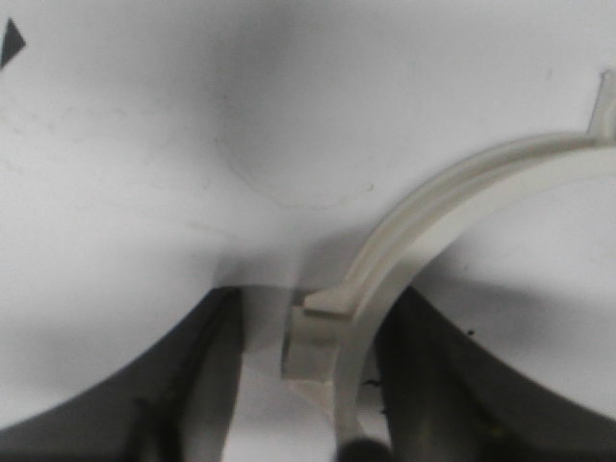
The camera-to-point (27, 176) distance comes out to 12 cm.
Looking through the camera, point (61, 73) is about 11 cm away.
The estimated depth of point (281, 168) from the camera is 12 cm.
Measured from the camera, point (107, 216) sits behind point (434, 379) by 4 cm.
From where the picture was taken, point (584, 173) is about 11 cm away.
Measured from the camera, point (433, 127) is 12 cm away.
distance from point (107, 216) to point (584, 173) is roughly 12 cm
